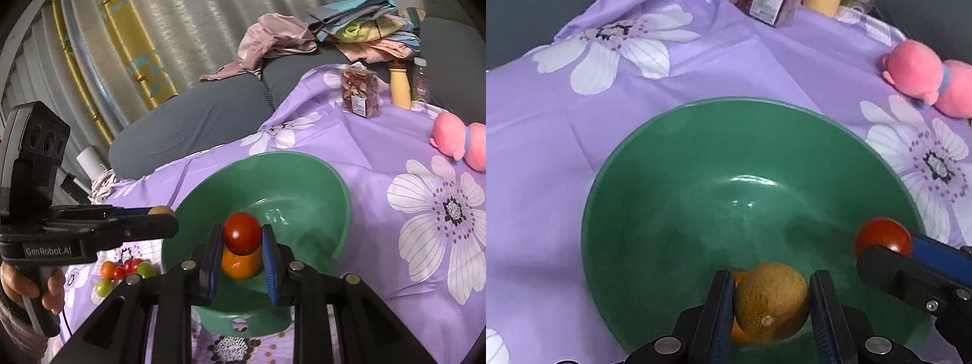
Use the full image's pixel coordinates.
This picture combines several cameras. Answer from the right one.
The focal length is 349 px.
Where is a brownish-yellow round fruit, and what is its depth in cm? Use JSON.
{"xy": [771, 303], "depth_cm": 10.8}
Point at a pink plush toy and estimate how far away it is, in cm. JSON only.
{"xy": [938, 80], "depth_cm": 45.2}
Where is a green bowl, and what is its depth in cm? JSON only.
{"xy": [664, 210], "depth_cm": 24.5}
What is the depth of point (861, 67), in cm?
49.5
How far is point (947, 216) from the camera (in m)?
0.347
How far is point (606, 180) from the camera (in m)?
0.180
